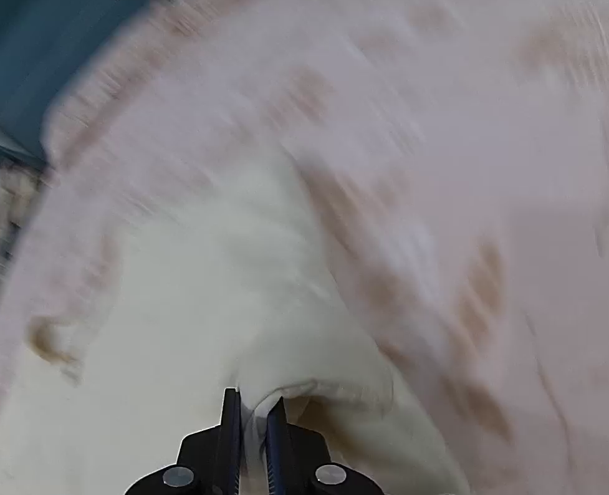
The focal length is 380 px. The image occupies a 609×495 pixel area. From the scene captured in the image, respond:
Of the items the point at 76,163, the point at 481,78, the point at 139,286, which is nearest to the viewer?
the point at 481,78

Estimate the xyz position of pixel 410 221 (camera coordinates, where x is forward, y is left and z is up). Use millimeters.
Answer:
(208, -58, 16)

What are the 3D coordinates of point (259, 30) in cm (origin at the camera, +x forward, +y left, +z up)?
(63.4, 6.8, 40.5)

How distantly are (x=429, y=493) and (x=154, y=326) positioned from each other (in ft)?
0.687

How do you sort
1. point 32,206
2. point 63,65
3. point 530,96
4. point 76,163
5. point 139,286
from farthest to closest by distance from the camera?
point 32,206 → point 63,65 → point 76,163 → point 139,286 → point 530,96

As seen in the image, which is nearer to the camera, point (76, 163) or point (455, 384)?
point (455, 384)

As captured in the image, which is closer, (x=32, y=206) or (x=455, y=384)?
(x=455, y=384)

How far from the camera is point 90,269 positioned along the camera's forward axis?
46.1 centimetres

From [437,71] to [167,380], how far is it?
299 millimetres

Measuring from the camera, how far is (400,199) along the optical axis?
0.726ft

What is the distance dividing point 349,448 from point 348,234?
12.9cm

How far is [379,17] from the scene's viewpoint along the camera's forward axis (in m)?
0.395

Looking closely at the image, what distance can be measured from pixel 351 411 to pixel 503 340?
0.235ft

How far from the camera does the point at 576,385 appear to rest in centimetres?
11.5

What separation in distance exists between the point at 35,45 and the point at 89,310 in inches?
59.45

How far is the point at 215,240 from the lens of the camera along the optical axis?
10.30 inches

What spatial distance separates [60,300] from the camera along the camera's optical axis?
477 mm

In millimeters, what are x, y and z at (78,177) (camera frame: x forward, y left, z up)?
(875, 575, 203)

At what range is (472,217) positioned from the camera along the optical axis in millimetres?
187

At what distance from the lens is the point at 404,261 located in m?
0.196

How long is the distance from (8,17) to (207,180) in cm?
166.5

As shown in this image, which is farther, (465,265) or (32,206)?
(32,206)

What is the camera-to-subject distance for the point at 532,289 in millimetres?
148
